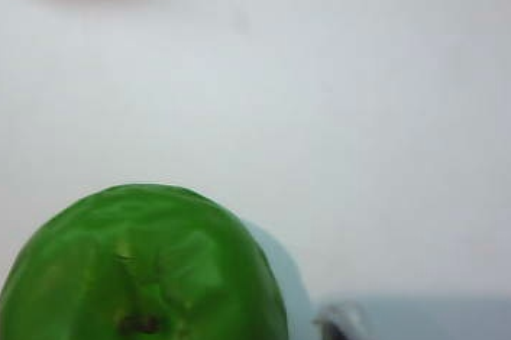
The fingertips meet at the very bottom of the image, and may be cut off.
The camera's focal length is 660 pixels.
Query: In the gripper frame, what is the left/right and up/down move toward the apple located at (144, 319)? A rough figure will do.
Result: Go 1cm left and 5cm down.
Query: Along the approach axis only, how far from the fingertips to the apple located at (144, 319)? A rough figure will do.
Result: That'd be 4cm.
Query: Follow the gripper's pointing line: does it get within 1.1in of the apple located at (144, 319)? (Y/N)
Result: N
